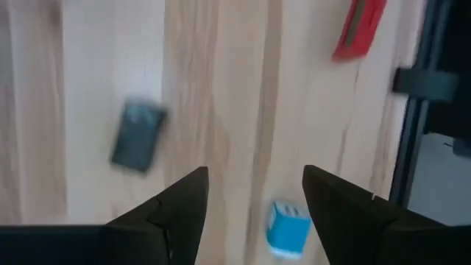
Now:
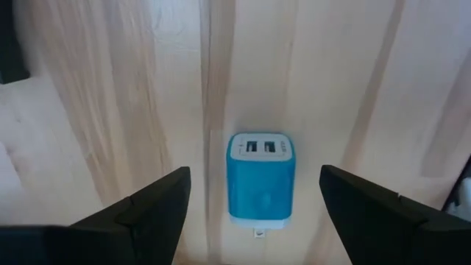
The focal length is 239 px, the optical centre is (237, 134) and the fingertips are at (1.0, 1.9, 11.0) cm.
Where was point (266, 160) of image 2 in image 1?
[296, 218]
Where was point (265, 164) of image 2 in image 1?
[295, 219]
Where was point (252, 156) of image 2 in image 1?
[288, 215]
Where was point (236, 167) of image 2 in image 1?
[278, 218]
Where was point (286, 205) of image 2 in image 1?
[301, 244]
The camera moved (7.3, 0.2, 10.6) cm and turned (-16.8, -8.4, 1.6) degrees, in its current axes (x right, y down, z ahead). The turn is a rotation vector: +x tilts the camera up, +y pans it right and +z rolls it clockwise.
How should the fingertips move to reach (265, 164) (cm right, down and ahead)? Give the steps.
Same point in image 1: (295, 219)
Lens distortion: small
With the camera's turn undone = (295, 219) rotated by (16.8, 8.4, -1.6) degrees = (331, 146)
Shift in x = 331 − 265 = 66 px
Pixels from centre = 331 − 237 = 94 px
Depth = (focal length × move right − pixels from centre × move ahead) ÷ shift = (239 × 7.3 − 94 × 10.6) ÷ 66 = (1744.7 − 996.4) ÷ 66 = 748.3 ÷ 66 = 11.3 cm
Right of the camera = (x − centre x) × depth ÷ focal length = (265 − 237) × 11.3 ÷ 239 = 1.3 cm
Down from the camera = (y − centre y) × depth ÷ focal length = (164 − 134) × 11.3 ÷ 239 = 1.4 cm
From the fingertips = (right, down, depth) − fingertips = (1.3, 1.4, 11.3) − (1.0, 1.9, 11.0) = (0.3, -0.5, 0.3) cm
Between the fingers? yes
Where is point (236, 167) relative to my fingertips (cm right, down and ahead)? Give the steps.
Same point in image 1: (278, 218)
Lens distortion: small
With the camera's turn undone = (278, 218) rotated by (16.8, 8.4, -1.6) degrees = (313, 145)
Shift in x = 313 − 236 = 77 px
Pixels from centre = 313 − 237 = 76 px
Depth = (focal length × move right − pixels from centre × move ahead) ÷ shift = (239 × 7.3 − 76 × 10.6) ÷ 77 = (1744.7 − 805.6) ÷ 77 = 939.1 ÷ 77 = 12.2 cm
Right of the camera = (x − centre x) × depth ÷ focal length = (236 − 237) × 12.2 ÷ 239 = -0.1 cm
Down from the camera = (y − centre y) × depth ÷ focal length = (167 − 134) × 12.2 ÷ 239 = 1.7 cm
From the fingertips = (right, down, depth) − fingertips = (-0.1, 1.7, 12.2) − (1.0, 1.9, 11.0) = (-1.1, -0.2, 1.2) cm
Between the fingers? maybe
